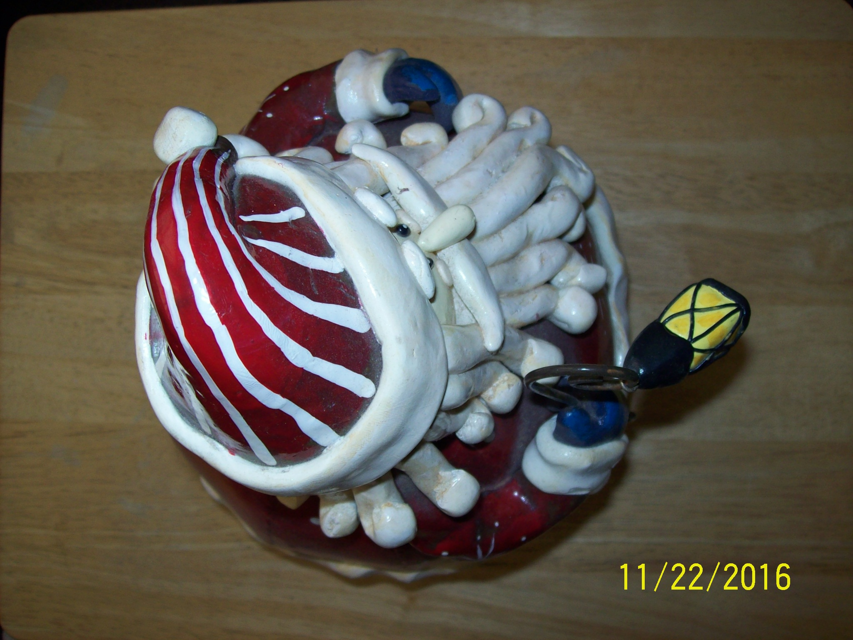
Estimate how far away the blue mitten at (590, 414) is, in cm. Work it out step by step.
Opposite edges: (556, 418), (627, 418)
Real size: about 3.1 cm
Apparent size = 627 - 556 = 71 px
Focal length: about 890 px
Distance from the camera = focal length * real size / apparent size = 890 * 3.1 / 71 = 38.9 cm
